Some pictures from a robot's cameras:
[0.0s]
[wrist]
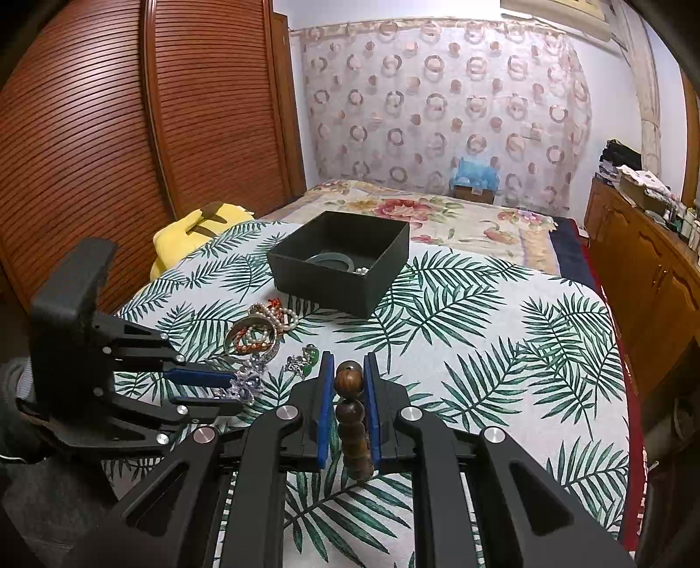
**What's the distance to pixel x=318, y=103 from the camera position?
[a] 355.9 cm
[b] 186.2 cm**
[b] 186.2 cm

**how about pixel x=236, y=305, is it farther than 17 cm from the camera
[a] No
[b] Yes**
[b] Yes

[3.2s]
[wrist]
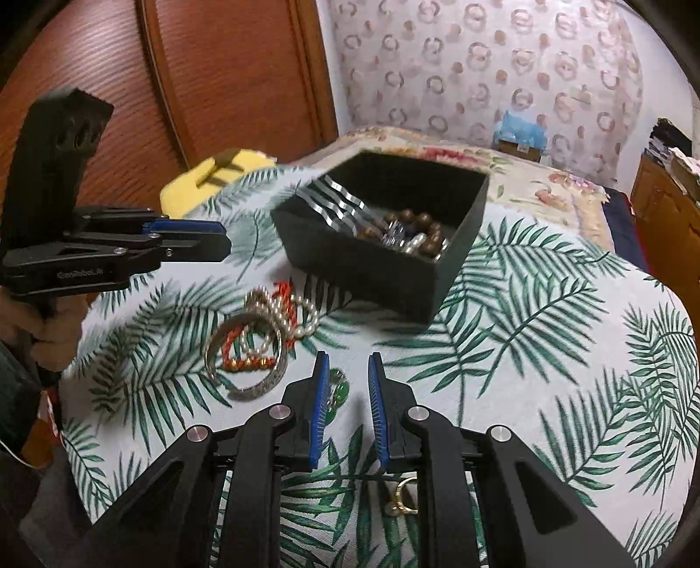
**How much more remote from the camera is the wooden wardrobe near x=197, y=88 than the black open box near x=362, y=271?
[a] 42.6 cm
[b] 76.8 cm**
[a] 42.6 cm

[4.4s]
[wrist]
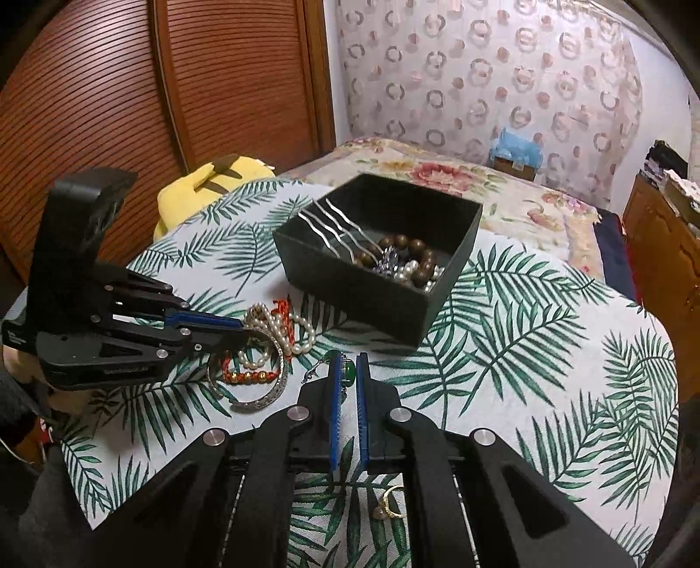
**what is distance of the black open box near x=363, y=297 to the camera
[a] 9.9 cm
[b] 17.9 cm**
[b] 17.9 cm

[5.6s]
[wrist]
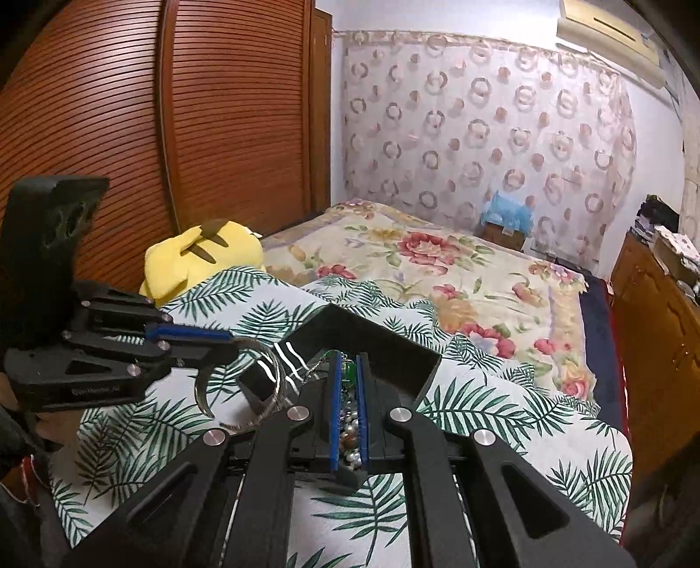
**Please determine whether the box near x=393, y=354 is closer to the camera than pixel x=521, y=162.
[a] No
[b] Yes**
[b] Yes

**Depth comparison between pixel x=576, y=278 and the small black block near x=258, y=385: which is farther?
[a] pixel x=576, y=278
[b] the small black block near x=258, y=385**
[a] pixel x=576, y=278

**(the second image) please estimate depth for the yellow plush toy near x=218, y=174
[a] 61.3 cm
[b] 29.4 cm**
[a] 61.3 cm

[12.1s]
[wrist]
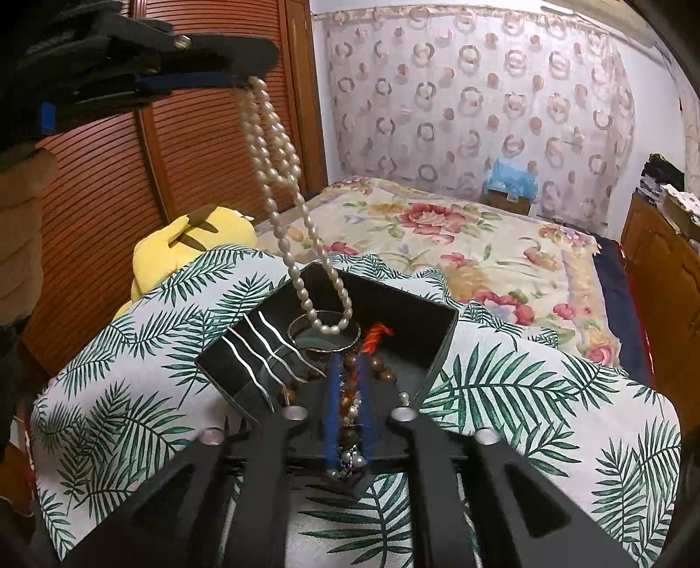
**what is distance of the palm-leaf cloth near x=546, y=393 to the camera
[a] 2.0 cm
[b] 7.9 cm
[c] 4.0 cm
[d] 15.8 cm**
[d] 15.8 cm

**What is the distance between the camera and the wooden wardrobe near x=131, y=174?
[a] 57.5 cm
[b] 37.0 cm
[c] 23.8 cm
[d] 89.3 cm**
[a] 57.5 cm

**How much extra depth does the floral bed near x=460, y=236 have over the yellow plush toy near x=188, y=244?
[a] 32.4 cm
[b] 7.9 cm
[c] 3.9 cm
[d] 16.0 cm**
[a] 32.4 cm

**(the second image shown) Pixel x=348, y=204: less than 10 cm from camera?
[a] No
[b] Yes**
[a] No

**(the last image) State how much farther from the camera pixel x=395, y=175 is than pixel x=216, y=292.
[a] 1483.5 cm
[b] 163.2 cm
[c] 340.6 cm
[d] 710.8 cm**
[b] 163.2 cm

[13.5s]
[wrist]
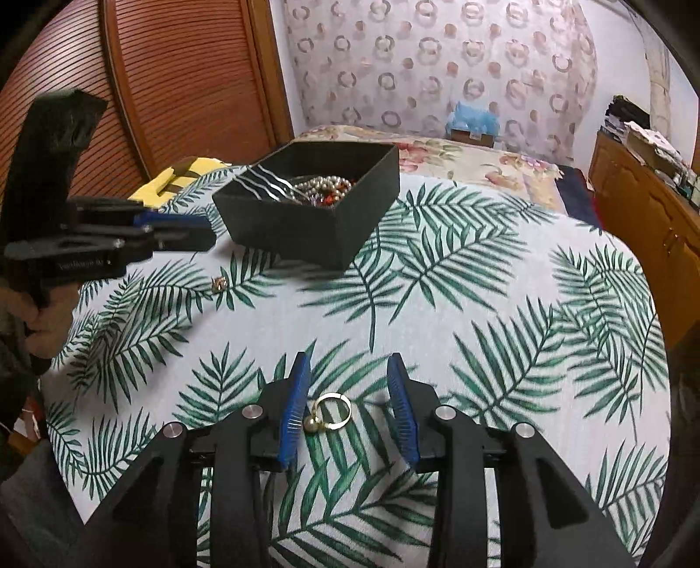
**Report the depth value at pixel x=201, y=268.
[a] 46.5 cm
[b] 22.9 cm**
[b] 22.9 cm

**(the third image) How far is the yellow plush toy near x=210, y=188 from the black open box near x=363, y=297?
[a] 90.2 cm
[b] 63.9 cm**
[b] 63.9 cm

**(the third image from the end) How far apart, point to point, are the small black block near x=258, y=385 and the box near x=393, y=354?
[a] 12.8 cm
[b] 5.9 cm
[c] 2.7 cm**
[a] 12.8 cm

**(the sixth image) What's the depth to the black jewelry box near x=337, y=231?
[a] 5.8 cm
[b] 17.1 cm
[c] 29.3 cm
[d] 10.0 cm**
[b] 17.1 cm

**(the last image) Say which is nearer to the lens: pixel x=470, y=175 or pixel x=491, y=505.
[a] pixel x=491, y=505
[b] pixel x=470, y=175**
[a] pixel x=491, y=505

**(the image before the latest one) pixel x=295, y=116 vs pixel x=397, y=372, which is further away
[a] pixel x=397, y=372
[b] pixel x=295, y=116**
[b] pixel x=295, y=116

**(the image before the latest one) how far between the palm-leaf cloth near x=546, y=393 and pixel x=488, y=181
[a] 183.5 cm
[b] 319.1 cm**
[a] 183.5 cm

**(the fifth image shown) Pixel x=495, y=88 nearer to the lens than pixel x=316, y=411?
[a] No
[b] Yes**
[a] No

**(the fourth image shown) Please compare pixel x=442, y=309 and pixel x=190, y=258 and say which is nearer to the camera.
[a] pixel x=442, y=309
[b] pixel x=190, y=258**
[b] pixel x=190, y=258

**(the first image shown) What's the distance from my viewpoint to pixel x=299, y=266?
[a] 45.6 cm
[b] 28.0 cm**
[b] 28.0 cm

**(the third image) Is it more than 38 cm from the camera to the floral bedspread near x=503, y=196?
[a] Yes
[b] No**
[a] Yes

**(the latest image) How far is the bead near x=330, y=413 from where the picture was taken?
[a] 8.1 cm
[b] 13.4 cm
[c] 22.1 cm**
[b] 13.4 cm

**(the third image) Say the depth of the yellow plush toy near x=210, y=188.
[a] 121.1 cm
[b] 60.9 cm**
[b] 60.9 cm

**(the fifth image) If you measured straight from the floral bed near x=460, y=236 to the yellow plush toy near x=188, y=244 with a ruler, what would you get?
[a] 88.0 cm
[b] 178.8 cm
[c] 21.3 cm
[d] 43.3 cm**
[a] 88.0 cm

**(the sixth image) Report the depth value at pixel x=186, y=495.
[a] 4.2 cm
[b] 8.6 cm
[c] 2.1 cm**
[a] 4.2 cm

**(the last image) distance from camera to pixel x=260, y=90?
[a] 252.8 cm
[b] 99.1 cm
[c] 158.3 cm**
[b] 99.1 cm

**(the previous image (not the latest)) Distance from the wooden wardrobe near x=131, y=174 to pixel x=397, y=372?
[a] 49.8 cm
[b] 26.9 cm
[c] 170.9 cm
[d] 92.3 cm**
[d] 92.3 cm

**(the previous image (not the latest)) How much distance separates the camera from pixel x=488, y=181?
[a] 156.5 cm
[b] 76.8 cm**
[a] 156.5 cm

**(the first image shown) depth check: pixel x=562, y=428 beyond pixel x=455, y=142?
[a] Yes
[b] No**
[b] No

